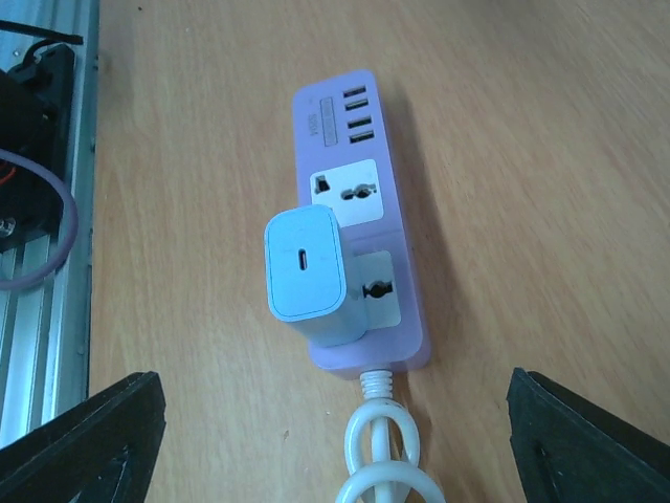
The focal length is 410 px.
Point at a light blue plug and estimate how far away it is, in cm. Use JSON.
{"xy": [315, 293], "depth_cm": 13.6}
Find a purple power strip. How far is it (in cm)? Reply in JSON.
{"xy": [338, 121], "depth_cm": 21.9}
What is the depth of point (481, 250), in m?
0.199
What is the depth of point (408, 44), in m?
0.265
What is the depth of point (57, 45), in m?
0.373
